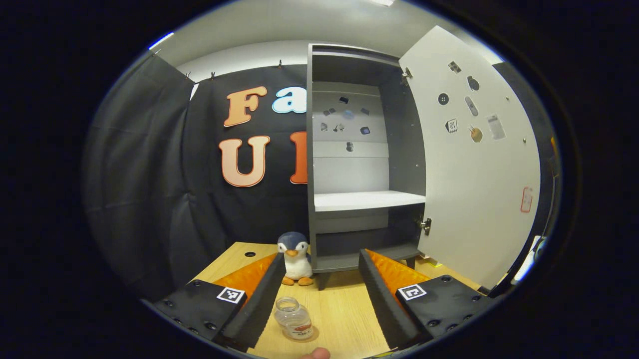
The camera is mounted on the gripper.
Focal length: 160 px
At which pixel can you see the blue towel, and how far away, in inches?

I don't see the blue towel anywhere in the frame.

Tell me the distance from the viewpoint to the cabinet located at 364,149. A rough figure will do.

That's 27 inches.

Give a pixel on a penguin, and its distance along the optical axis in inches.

296,259, 19 inches

